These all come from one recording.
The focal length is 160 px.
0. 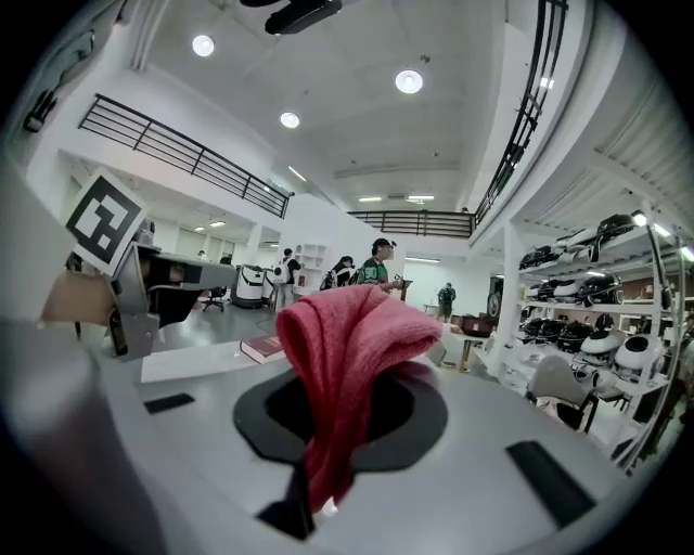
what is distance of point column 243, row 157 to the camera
3.68 m.
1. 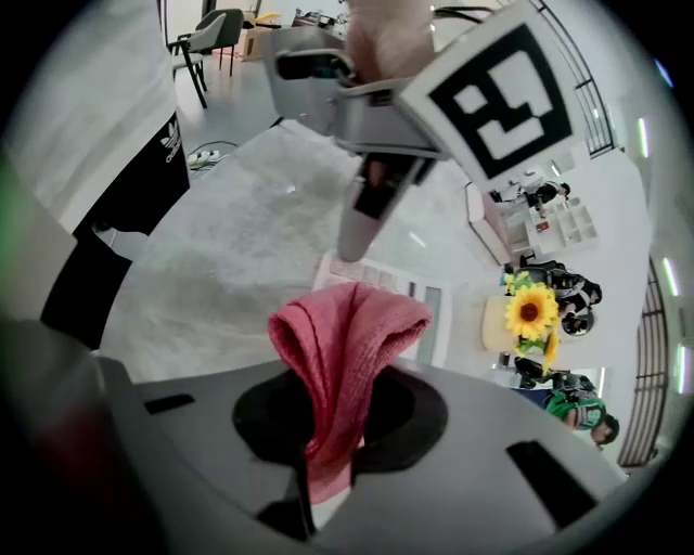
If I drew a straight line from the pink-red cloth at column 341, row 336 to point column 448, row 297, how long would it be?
0.15 m.
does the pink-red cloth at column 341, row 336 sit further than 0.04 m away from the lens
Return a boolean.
True
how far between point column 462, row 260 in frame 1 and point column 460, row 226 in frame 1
0.08 m.
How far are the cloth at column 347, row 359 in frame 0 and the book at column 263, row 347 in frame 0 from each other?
0.65 m.
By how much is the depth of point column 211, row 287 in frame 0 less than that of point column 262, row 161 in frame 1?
0.03 m.
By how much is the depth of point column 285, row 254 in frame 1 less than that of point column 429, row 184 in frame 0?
4.99 m.
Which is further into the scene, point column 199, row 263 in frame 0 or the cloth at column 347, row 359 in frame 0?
Point column 199, row 263 in frame 0.
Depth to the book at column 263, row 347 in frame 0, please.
0.58 m.
